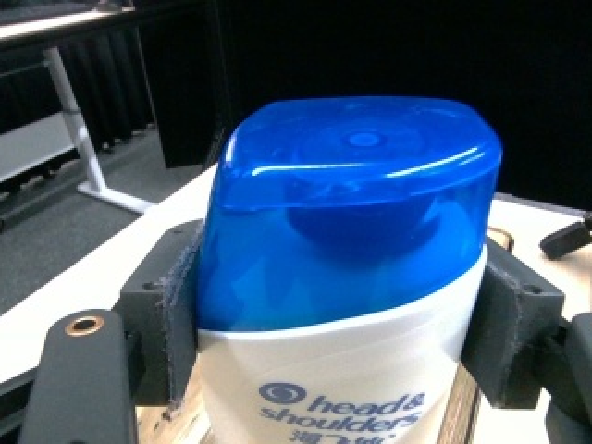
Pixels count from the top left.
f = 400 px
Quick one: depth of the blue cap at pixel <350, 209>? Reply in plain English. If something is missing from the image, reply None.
The z-distance from the camera to the blue cap at pixel <350, 209> is 6.1 cm.

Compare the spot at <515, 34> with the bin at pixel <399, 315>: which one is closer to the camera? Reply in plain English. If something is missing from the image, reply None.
None

